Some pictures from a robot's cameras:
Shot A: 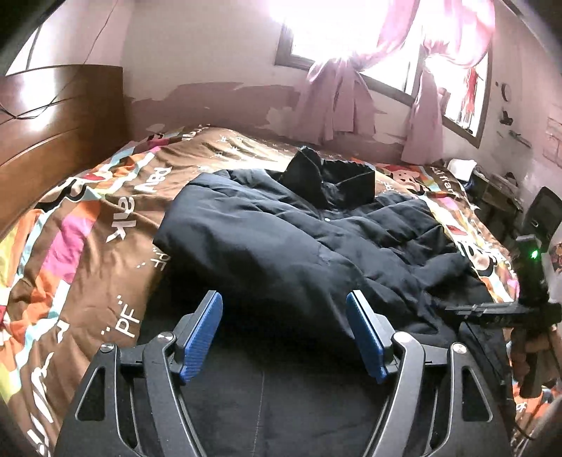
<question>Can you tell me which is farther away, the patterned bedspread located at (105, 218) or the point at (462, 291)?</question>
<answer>The patterned bedspread located at (105, 218) lies farther out.</answer>
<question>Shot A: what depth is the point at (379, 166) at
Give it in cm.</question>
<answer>Around 106.9cm.</answer>
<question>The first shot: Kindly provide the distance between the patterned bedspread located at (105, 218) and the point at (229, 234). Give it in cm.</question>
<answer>Approximately 35.4cm.</answer>
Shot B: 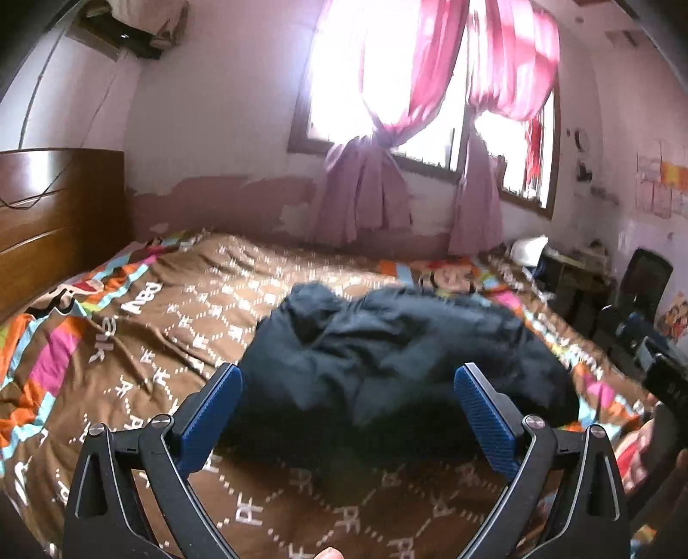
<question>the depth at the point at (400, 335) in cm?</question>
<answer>Maybe 32.4cm.</answer>
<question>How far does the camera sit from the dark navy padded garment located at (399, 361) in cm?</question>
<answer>29.6cm, roughly.</answer>
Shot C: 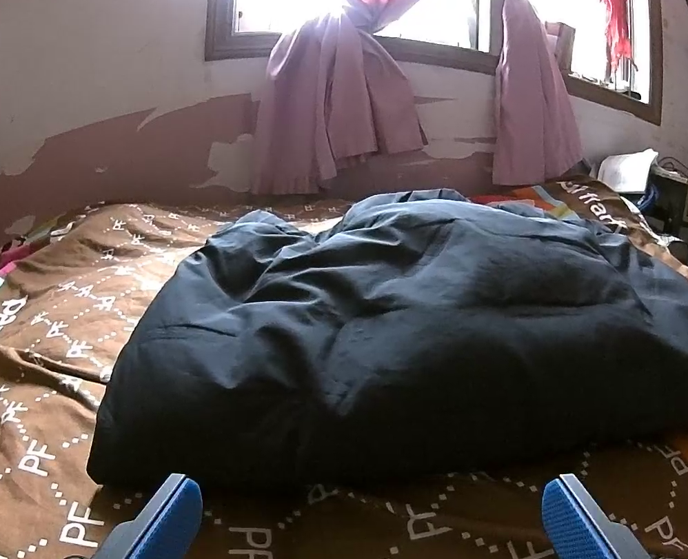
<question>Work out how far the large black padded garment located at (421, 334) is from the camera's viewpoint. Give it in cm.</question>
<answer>22.8cm.</answer>
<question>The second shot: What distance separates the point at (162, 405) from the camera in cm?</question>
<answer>The point at (162, 405) sits about 25.4cm away.</answer>
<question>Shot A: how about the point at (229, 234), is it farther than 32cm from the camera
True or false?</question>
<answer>False.</answer>
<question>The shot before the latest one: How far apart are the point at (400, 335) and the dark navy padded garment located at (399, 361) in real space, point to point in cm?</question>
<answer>I'd say 3.9cm.</answer>
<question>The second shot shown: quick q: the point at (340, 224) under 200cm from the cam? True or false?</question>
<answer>True.</answer>
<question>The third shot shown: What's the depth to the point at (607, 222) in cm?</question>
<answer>101.1cm or so.</answer>
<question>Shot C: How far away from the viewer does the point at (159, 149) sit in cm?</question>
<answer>Roughly 108.4cm from the viewpoint.</answer>
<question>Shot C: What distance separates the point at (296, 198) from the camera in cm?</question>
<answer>The depth is 113.0cm.</answer>
